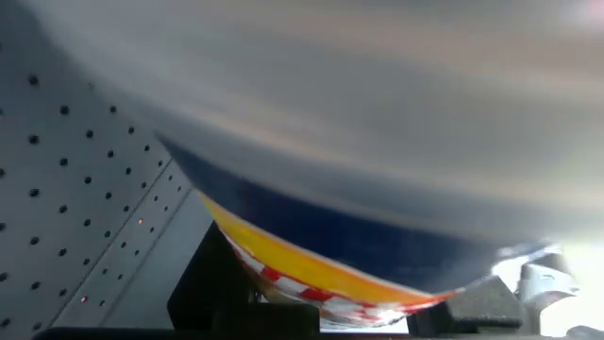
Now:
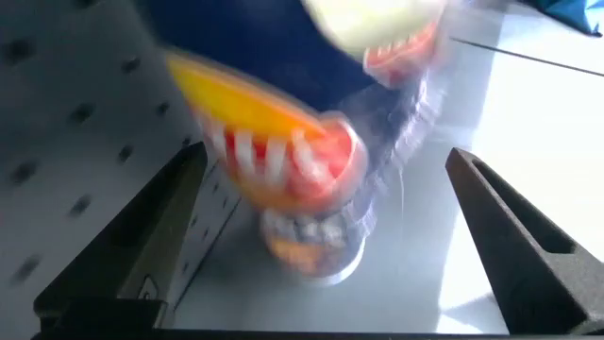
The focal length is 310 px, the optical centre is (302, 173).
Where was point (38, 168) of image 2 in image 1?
[96, 132]
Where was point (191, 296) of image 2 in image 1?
[169, 228]
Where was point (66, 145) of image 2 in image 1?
[107, 123]
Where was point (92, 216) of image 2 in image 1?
[115, 160]
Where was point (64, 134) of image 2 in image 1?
[106, 118]
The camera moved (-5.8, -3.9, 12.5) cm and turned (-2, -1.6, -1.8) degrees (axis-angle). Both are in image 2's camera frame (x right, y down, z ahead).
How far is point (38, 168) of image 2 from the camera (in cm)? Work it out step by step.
Match in image 1: (96, 132)
Lens distortion: small
With the camera's turn undone = (96, 132) rotated by (2, 1.6, 1.8) degrees = (109, 116)
Parallax in x = 109 − 38 = 71 px
Pixels from centre = 109 − 302 = -193 px
Depth = (focal length × move right − pixels from centre × move ahead) ÷ parallax = (310 × (-5.8) − (-193) × 12.5) ÷ 71 = (-1798 − (-2412.5)) ÷ 71 = 614.5 ÷ 71 = 8.7 cm
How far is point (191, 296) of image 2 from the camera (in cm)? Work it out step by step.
Match in image 1: (169, 228)
Lens distortion: small
With the camera's turn undone = (169, 228) rotated by (2, 1.6, 1.8) degrees = (178, 212)
Parallax in y = 212 − 296 = -84 px
Pixels from centre = 212 − 173 = 39 px
Depth = (focal length × move down − pixels from centre × move ahead) ÷ parallax = (310 × (-3.9) − 39 × 12.5) ÷ (-84) = (-1209 − 487.5) ÷ (-84) = -1696.5 ÷ (-84) = 20.2 cm
